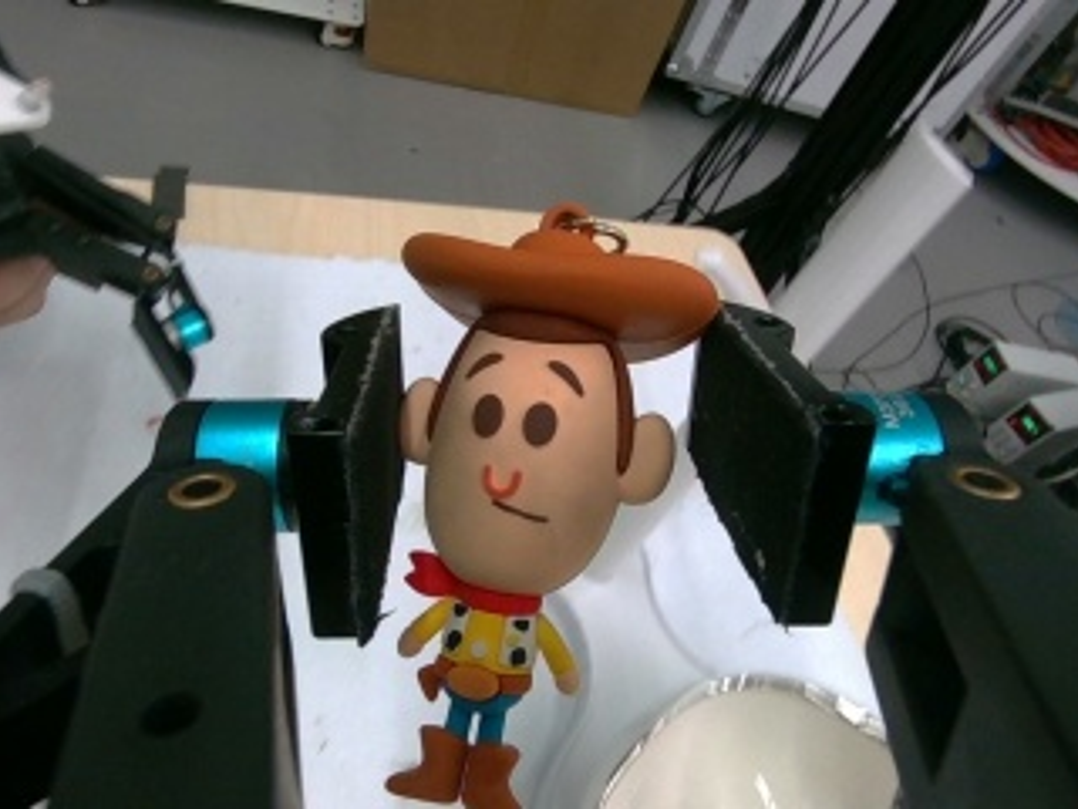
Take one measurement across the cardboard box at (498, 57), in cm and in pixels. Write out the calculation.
Actual size ≈ 74.9 cm
Opposite edges: (365, 57), (661, 57)
Size in pixels = 661 - 365 = 296 px
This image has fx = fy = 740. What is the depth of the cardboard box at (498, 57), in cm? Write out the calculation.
Distance = focal length * actual size / size in pixels = 740 * 74.9 / 296 = 187.3 cm
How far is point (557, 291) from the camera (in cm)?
9.5
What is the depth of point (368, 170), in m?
1.586
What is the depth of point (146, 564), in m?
0.062
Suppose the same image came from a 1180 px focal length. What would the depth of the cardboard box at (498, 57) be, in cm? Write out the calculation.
Distance = focal length * actual size / size in pixels = 1180 * 74.9 / 296 = 298.6 cm
